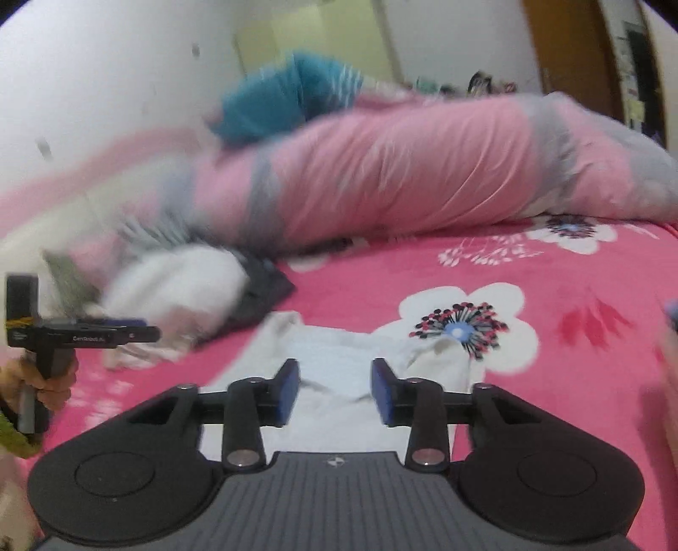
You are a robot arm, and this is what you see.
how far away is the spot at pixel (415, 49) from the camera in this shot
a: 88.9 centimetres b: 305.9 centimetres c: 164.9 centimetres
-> c
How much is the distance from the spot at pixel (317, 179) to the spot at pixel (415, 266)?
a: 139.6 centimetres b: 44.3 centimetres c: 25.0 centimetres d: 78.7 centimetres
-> c
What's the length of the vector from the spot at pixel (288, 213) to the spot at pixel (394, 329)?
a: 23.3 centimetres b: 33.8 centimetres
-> b
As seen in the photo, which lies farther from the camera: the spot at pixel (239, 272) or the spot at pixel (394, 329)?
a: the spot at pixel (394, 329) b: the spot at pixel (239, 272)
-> b
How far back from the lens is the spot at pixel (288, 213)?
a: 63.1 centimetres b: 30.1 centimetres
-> a
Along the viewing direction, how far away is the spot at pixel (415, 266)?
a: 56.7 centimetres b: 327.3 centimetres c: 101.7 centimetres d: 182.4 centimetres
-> a
